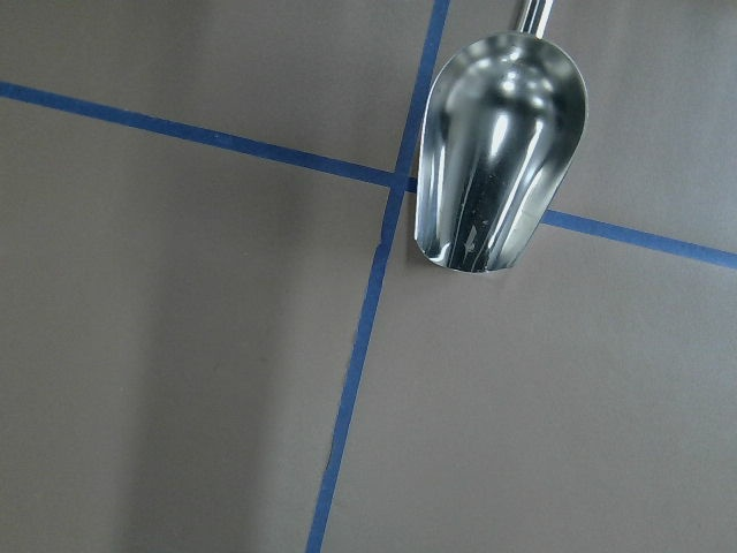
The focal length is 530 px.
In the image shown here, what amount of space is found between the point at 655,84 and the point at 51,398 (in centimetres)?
45.9

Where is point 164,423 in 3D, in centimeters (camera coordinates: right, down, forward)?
(-13.9, 10.1, 36.0)

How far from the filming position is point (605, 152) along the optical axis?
36.0 centimetres

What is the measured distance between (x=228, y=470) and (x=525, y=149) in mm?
287

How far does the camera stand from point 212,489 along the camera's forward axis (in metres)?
0.363

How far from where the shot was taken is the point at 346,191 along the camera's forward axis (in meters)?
0.358

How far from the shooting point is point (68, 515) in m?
0.361

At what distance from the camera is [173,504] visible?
1.189 ft

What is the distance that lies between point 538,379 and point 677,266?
0.403 feet

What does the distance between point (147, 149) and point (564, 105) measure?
0.267 meters

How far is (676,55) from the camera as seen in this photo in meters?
0.359

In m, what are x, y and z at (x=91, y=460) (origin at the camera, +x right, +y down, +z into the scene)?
(-0.188, 0.126, 0.360)

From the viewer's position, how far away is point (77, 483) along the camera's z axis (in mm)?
360

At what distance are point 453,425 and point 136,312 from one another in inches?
8.95

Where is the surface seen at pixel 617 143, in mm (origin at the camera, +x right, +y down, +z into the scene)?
(168, -89, 360)

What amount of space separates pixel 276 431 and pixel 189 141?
20.4 centimetres

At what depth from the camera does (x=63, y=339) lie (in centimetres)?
35.6

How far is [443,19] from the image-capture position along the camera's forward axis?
1.165 ft
